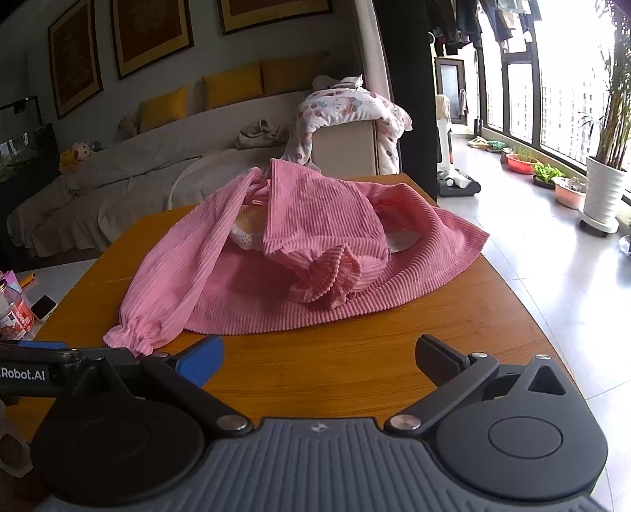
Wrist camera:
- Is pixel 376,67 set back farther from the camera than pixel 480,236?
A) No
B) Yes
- B)
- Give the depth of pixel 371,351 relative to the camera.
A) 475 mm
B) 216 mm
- B)
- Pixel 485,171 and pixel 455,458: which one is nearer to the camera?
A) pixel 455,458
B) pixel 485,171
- A)
